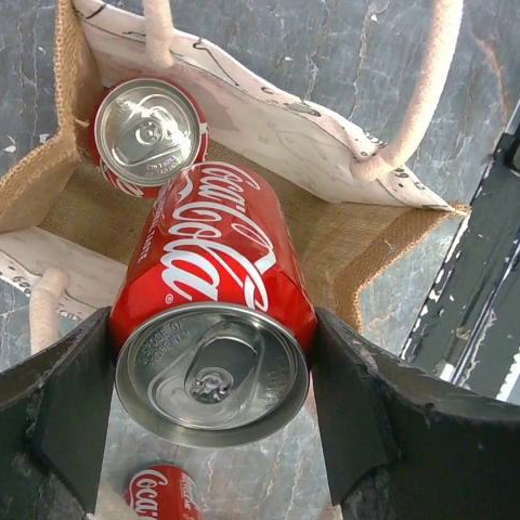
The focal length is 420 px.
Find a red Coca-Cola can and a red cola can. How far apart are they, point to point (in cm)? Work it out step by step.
Red Coca-Cola can: pixel (160, 493), depth ≈ 32.4 cm
Red cola can: pixel (147, 129), depth ≈ 21.3 cm
Gap across the image ≈ 24.7 cm
Depth gap = 32.4 - 21.3 = 11.1 cm
Total distance = sqrt(gap across the image^2 + depth gap^2) = sqrt(24.7^2 + 11.1^2) = 27.1 cm
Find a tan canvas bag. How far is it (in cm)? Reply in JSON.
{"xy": [92, 228], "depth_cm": 32.6}
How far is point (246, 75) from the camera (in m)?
0.183
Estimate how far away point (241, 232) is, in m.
0.128
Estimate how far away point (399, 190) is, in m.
0.211
